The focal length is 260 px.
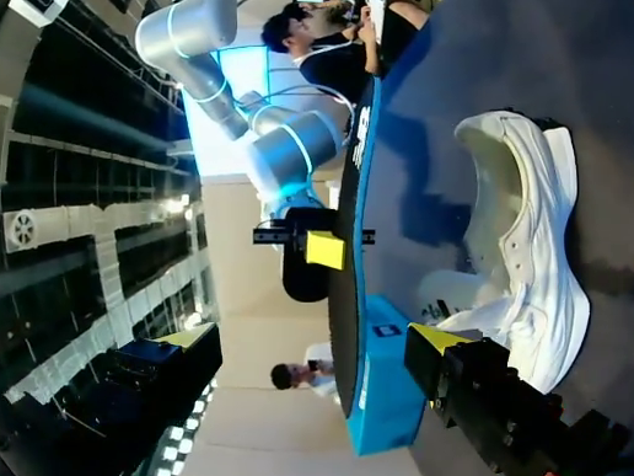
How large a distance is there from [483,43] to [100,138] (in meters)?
5.205

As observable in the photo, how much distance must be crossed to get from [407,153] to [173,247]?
647.0 cm

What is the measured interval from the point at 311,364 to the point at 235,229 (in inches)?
56.34

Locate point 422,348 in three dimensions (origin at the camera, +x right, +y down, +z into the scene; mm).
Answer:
(40, 42, 87)

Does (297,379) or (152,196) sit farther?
(152,196)

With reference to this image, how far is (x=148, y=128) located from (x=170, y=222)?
233.2 cm

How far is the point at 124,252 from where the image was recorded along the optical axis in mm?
4047

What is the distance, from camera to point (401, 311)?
615 mm

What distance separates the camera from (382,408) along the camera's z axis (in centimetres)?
42.8

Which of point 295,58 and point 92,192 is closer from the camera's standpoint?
point 295,58

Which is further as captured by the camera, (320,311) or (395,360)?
(320,311)

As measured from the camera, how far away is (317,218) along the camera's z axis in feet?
0.921

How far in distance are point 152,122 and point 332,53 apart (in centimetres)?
534.5

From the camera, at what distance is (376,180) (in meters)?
0.792

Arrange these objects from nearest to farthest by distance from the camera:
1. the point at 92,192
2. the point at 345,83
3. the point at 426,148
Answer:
1. the point at 426,148
2. the point at 345,83
3. the point at 92,192

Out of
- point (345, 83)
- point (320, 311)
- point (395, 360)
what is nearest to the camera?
point (395, 360)

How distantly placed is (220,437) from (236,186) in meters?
2.214

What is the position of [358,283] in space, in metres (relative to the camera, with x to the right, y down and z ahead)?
(0.027, 0.029, 0.165)

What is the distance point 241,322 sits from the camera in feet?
8.881

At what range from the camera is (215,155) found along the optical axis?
1.907m

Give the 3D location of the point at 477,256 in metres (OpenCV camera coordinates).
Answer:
(0.146, 0.018, 0.204)

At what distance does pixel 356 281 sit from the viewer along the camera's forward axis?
166 mm

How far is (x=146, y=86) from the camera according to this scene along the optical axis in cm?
405.1
